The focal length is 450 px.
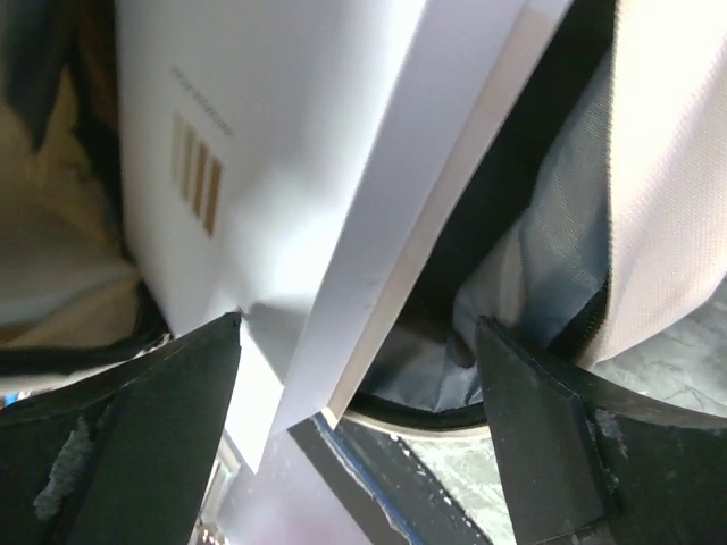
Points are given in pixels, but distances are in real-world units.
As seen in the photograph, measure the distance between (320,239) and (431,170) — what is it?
3.2 centimetres

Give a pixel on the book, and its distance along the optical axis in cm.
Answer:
[284,148], 11.0 cm

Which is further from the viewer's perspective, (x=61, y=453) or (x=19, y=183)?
(x=19, y=183)

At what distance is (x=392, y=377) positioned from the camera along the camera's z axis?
188 millimetres

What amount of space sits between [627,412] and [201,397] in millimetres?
95

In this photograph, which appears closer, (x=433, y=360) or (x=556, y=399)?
(x=556, y=399)

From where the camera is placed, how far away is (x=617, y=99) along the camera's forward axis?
8.9 centimetres

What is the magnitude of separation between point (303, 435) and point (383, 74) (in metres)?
0.359

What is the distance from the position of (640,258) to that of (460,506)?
0.232 metres

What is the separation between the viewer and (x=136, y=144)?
0.637 feet

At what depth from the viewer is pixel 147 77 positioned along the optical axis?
0.552 ft

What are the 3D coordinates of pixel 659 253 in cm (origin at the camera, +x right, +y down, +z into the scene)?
(6.6, -0.4, 10.2)

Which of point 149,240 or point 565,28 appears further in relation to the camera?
point 149,240

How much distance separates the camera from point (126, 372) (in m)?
0.094

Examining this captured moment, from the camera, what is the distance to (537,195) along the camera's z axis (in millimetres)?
127

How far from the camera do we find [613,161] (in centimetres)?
9.3

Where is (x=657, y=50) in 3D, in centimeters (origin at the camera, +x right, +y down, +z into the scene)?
(5.4, -4.2, 8.3)

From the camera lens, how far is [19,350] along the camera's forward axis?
15.9 cm
